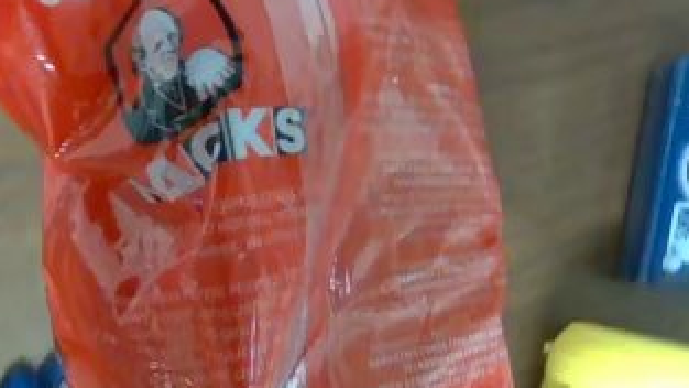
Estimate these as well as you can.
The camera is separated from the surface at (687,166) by 255 mm.
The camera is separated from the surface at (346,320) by 123 mm.
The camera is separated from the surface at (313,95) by 108 mm.
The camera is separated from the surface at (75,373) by 101 mm.
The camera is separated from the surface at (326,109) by 115 mm.
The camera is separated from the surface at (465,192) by 145 mm.
